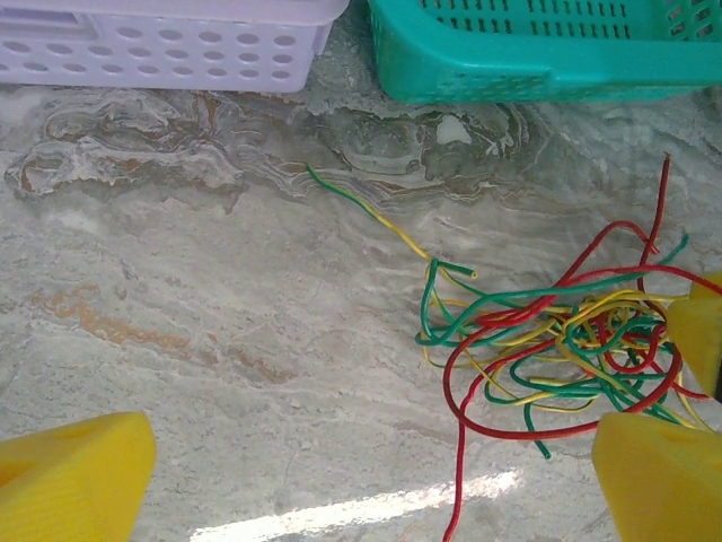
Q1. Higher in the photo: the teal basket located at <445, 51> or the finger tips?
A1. the teal basket located at <445, 51>

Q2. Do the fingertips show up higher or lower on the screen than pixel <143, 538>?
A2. higher

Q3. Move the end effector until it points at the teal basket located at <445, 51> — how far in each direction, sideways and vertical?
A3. 23 mm right, 75 mm up

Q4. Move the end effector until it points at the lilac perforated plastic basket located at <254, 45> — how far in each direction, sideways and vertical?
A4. 49 mm left, 77 mm up

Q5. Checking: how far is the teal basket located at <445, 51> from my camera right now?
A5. 142 mm

